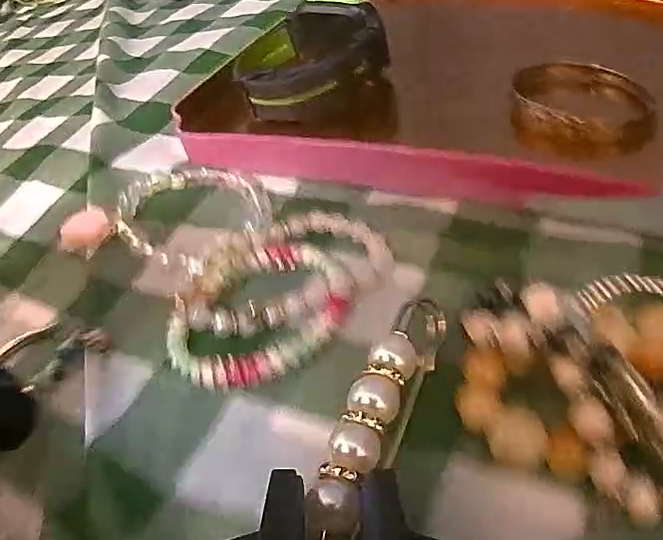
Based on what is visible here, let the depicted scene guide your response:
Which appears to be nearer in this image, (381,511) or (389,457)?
(381,511)

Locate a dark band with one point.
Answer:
[316,52]

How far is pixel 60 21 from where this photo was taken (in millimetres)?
511

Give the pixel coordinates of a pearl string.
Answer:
[371, 394]

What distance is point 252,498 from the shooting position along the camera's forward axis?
0.435 ft

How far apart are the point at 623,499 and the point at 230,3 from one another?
1.335 ft

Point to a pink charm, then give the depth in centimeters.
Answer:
[85, 231], 22.2 centimeters

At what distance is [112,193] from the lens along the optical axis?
0.240 metres

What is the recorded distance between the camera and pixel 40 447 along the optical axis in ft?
0.500

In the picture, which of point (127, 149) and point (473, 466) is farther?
point (127, 149)

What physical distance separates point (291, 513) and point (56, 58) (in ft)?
1.423

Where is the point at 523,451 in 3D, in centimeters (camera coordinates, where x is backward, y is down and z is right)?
(-12.4, 3.9, 4.2)

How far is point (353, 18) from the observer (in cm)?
25.5

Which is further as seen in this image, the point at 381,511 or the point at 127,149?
the point at 127,149

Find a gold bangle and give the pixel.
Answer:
(586,106)

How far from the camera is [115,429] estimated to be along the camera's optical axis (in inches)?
6.02

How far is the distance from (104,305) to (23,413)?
2.09 inches

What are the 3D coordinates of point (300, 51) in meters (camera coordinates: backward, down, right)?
(-0.275, -0.103, -0.014)

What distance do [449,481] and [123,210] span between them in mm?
164

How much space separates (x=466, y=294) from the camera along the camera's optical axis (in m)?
0.165

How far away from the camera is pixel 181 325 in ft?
0.576
